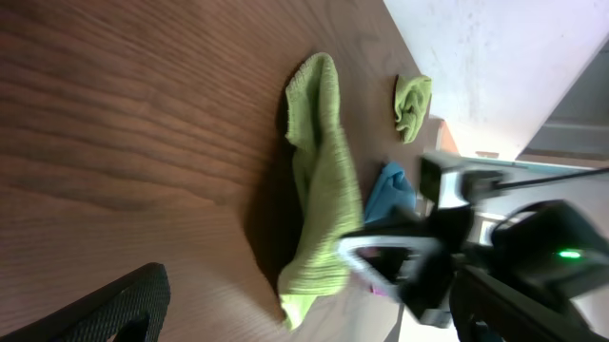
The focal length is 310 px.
**Determine whether the green cloth at (x=314, y=276) is within 40cm of the end-effector fingertips. Format: JSON**
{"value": true}

